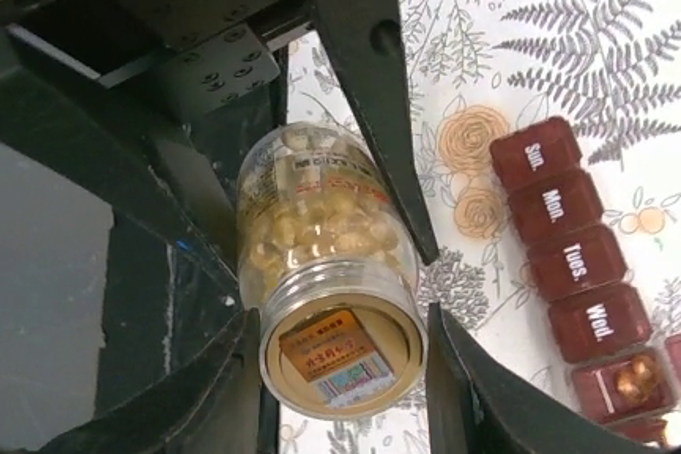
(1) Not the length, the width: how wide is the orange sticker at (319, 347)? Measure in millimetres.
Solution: 18 millimetres.
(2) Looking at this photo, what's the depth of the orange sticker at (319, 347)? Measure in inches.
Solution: 5.6 inches.
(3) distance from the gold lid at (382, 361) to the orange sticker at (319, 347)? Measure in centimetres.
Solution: 1.6 centimetres.
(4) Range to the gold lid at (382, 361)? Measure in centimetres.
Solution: 14.7 centimetres.
